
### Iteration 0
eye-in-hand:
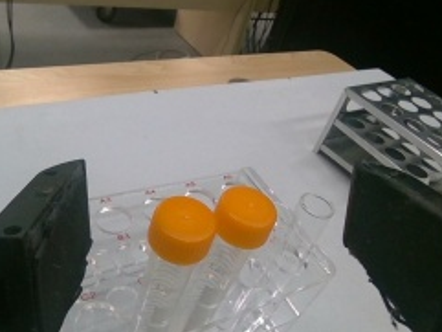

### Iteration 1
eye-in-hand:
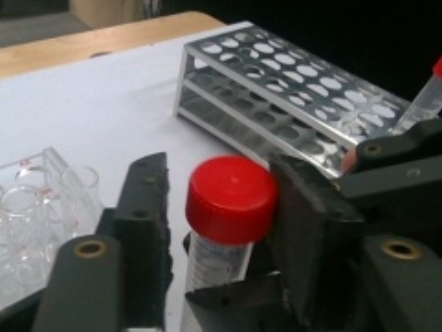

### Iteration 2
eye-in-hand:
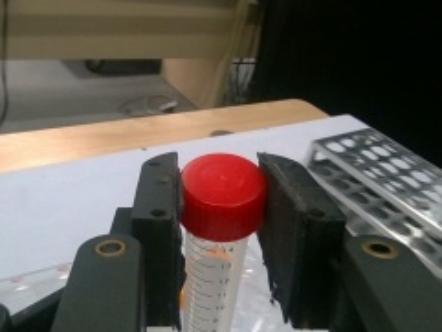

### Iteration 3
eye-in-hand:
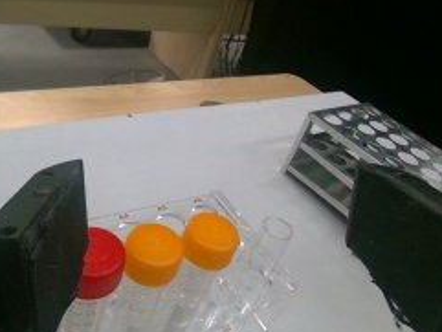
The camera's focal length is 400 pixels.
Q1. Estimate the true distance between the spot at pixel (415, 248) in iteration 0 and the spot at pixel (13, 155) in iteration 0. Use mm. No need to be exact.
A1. 290 millimeters

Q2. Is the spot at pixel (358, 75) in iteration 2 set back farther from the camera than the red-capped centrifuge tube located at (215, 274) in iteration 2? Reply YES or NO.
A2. YES

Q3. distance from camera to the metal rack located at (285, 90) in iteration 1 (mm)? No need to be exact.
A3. 314 millimeters

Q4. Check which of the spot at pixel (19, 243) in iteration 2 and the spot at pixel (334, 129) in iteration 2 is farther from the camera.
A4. the spot at pixel (334, 129) in iteration 2

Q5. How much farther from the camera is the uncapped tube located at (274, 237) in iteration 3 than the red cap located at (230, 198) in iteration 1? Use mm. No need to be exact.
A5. 94 millimeters

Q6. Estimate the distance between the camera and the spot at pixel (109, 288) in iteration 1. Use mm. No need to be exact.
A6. 58 millimeters

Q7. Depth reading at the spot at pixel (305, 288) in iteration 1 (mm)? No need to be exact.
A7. 77 millimeters

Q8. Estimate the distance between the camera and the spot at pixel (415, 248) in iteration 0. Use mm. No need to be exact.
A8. 82 millimeters

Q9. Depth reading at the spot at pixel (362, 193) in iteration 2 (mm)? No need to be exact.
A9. 408 millimeters

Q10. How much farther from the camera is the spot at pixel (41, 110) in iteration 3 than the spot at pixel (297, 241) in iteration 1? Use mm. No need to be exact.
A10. 345 millimeters

